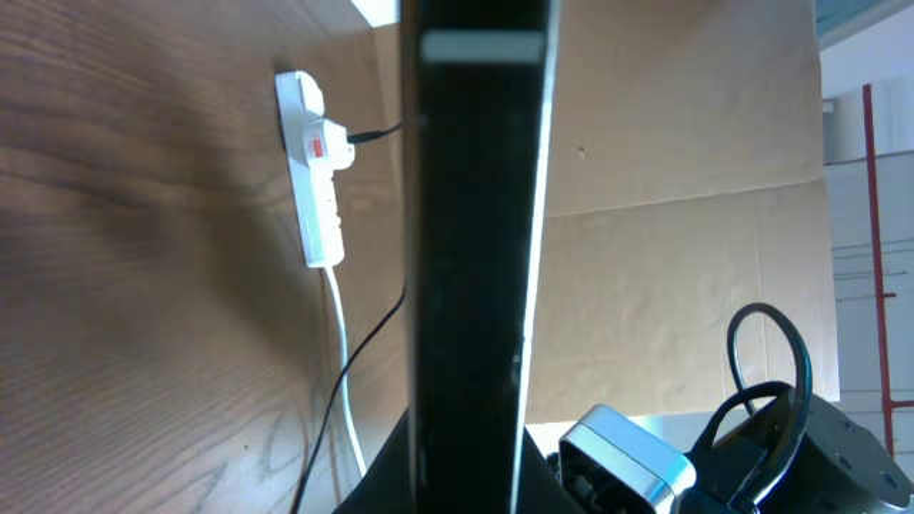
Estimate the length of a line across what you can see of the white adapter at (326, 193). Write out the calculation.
Actual size ~ 21.3 cm
Opposite edges: (306, 73), (339, 262)
Size in the image = sqrt((339 - 306)**2 + (262 - 73)**2) = 192 px
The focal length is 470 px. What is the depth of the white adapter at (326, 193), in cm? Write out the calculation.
Depth = focal length * actual size / size in the image = 470 * 21.3 / 192 = 52.1 cm
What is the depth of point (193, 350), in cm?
31.7
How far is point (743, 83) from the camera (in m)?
0.832
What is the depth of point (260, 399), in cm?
39.1
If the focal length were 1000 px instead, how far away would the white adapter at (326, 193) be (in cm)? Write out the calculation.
Depth = focal length * actual size / size in the image = 1000 * 21.3 / 192 = 110.9 cm
